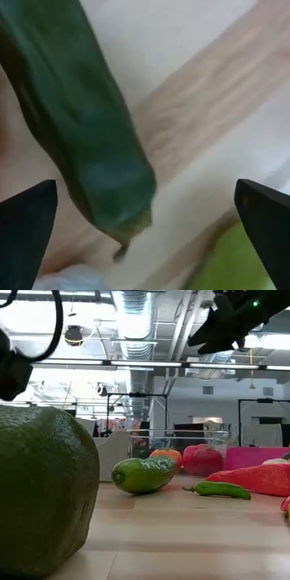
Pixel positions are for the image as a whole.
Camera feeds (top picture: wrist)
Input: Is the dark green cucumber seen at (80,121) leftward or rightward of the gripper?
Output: left
